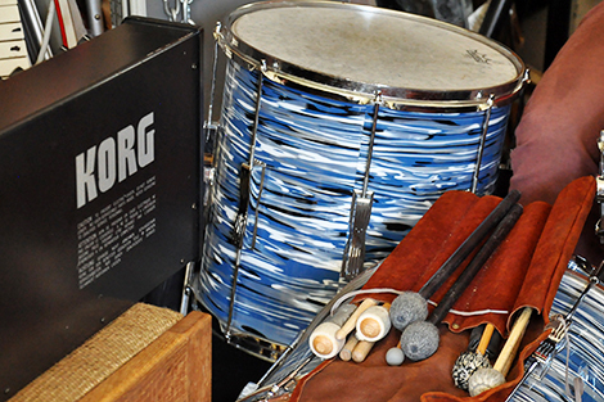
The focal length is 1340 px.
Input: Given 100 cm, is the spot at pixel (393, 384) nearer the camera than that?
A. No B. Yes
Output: A
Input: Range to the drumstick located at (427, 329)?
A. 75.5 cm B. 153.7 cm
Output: B
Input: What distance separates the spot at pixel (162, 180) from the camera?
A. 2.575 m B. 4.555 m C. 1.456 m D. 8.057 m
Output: C
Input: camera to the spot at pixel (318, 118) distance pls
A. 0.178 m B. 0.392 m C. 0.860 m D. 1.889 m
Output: D
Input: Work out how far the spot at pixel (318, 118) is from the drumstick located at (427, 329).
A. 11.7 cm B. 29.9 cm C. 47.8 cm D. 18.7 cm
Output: C
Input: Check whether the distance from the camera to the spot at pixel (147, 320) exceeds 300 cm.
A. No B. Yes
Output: A
